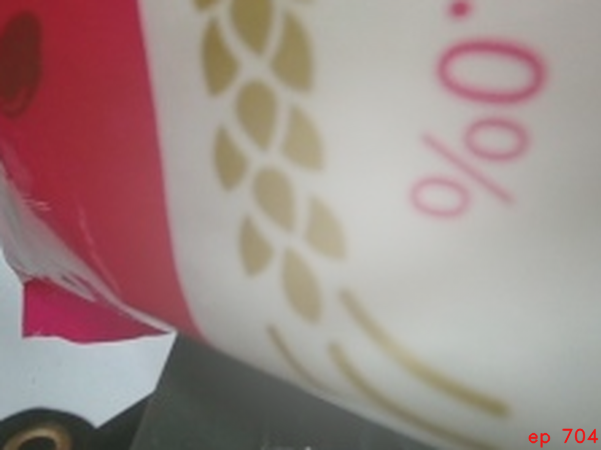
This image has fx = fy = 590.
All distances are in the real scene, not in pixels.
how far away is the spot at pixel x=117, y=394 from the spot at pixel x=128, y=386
0.4 cm
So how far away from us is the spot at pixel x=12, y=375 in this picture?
18.2 cm
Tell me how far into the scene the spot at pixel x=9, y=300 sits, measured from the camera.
20.2 cm
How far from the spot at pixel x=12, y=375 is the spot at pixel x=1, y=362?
0.7 cm
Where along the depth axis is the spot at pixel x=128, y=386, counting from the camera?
18.5 cm
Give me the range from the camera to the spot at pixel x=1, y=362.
18.5 cm
